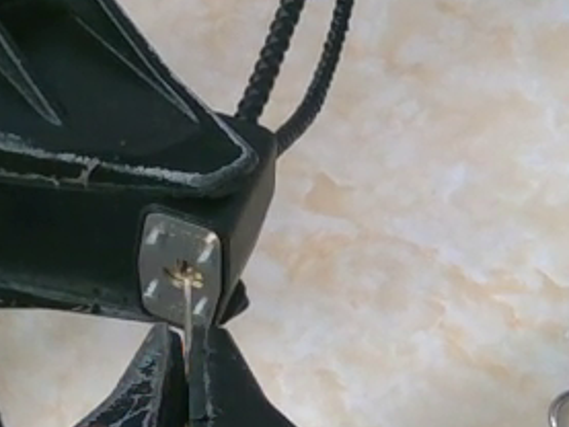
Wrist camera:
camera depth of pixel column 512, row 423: 444 mm
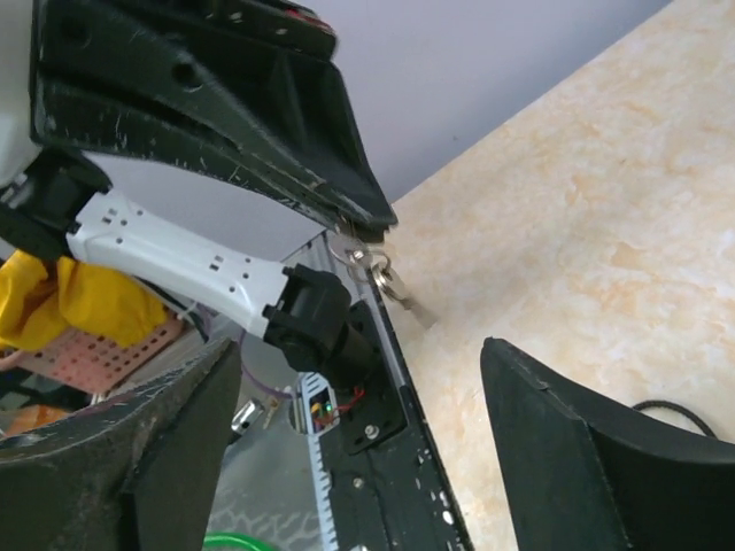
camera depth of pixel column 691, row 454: 62 mm
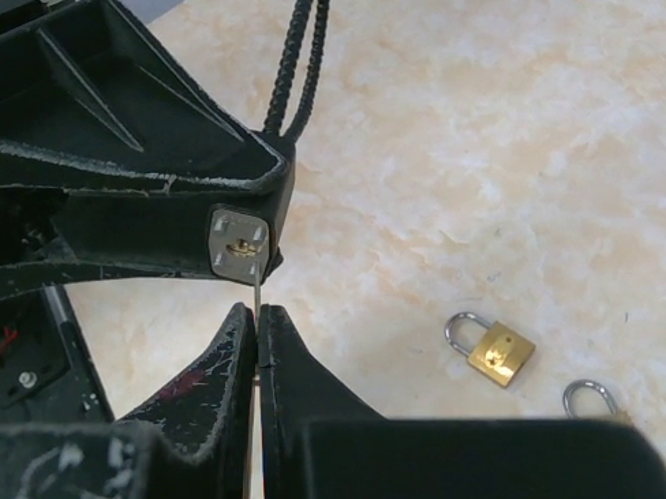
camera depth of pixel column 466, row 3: 594 mm
